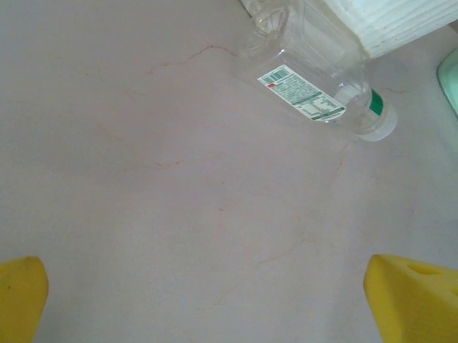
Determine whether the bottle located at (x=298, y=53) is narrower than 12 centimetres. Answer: yes
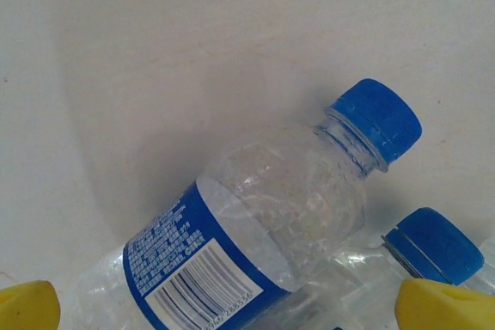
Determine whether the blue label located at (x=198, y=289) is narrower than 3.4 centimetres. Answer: no
